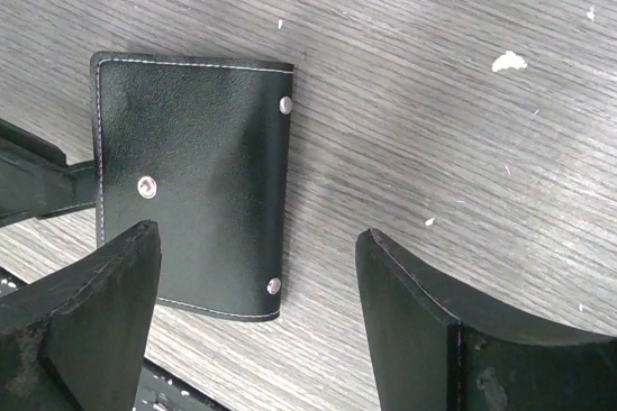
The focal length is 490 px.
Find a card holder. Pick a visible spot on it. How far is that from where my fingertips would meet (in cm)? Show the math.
Where the fingertips would meet: pixel (256, 238), depth ≈ 14.9 cm
Card holder: pixel (189, 113), depth ≈ 18.8 cm
Forward = object depth − fingertip depth = 18.8 − 14.9 = 3.9 cm
Right of the fingertips ≈ -2.7 cm
Down from the fingertips ≈ -4.4 cm
Total distance = √(forward² + right² + down²) = √(3.9² + (-2.7)² + (-4.4)²) = 6.5 cm
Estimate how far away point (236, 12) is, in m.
0.19
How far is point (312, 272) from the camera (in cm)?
20.6
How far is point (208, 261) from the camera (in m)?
0.20
